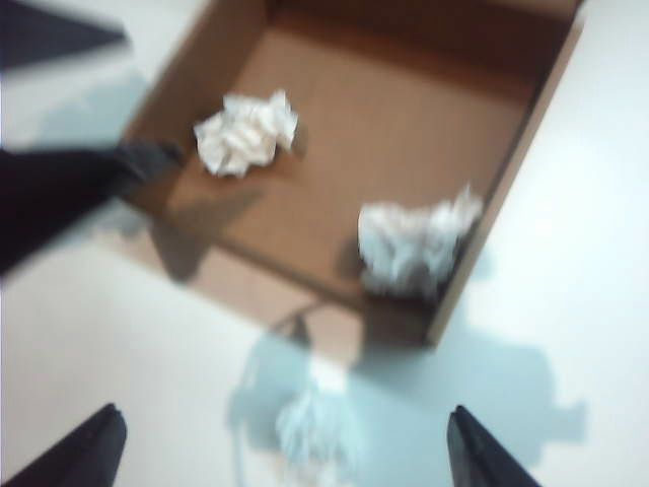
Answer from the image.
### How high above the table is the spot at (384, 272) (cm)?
3.0

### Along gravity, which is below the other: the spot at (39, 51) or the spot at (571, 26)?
spot at (571, 26)

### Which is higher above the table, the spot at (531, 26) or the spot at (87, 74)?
spot at (531, 26)

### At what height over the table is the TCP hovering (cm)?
17.3

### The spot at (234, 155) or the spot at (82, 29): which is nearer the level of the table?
spot at (234, 155)

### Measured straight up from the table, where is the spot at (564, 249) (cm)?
0.0

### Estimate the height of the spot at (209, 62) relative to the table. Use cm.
3.3

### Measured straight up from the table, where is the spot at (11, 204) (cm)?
15.3

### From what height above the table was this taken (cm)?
27.2

